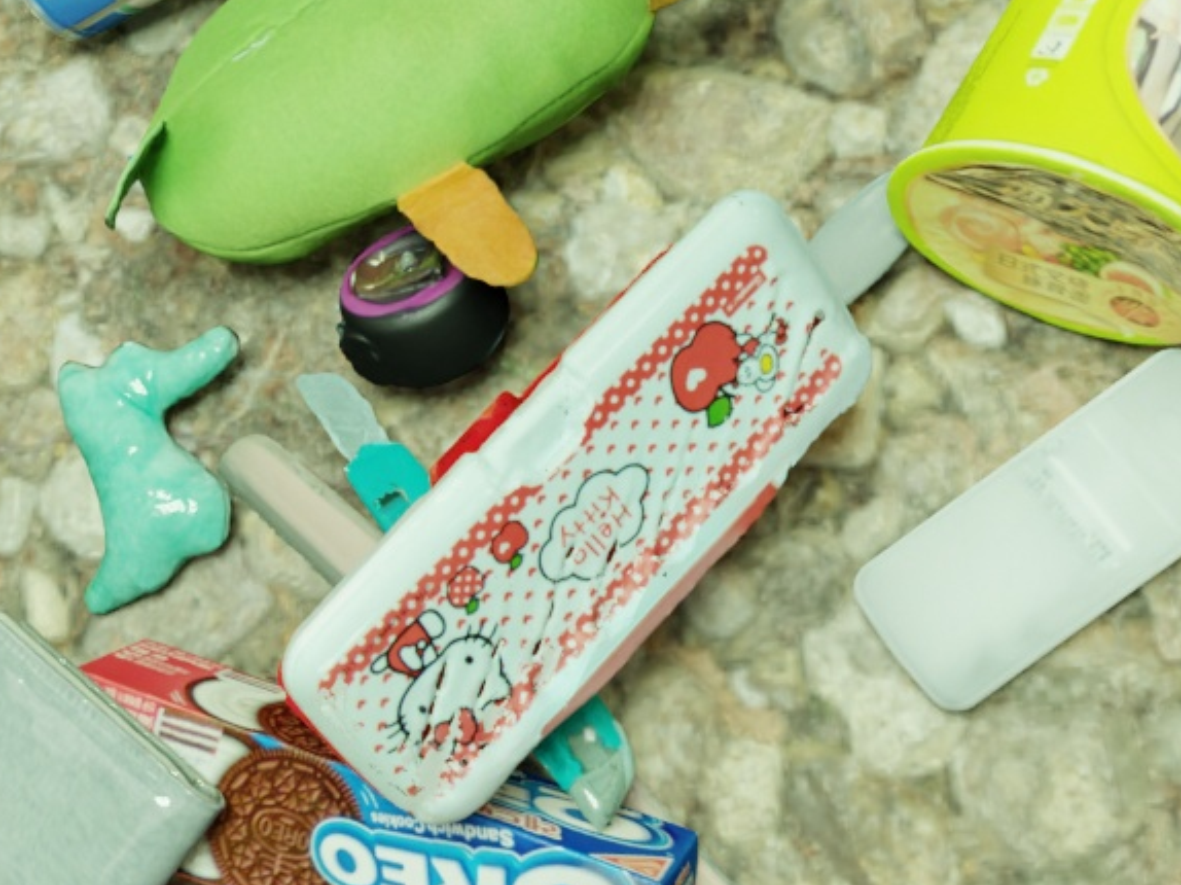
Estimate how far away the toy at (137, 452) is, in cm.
67.6
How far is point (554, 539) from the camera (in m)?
0.508
